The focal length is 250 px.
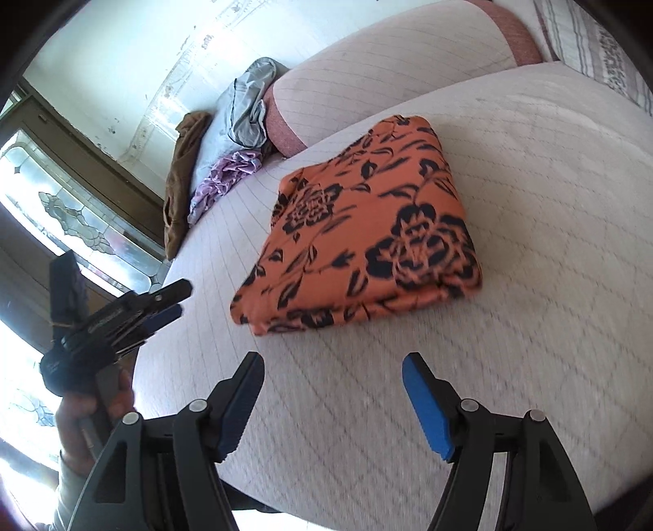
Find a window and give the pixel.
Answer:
(61, 213)

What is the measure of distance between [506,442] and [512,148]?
31.1 centimetres

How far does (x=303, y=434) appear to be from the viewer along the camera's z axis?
0.192 m

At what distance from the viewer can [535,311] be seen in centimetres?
13.0

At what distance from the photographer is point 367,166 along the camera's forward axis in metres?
0.282

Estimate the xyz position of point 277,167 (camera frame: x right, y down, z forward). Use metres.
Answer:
(-0.145, -0.324, 0.649)

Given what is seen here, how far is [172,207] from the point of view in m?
0.818

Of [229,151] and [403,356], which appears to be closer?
[403,356]

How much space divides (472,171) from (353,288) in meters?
0.201

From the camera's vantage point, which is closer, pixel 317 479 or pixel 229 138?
pixel 317 479

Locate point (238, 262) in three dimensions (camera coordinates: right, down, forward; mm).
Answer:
(-167, -37, 446)

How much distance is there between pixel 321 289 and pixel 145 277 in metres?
1.204

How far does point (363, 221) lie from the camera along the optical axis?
0.227 m

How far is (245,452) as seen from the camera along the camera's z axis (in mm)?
212

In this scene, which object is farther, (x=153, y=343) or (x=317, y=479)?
(x=153, y=343)

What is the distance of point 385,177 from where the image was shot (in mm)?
244

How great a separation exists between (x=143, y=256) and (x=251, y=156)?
79.3 centimetres

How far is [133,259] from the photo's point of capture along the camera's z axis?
963mm
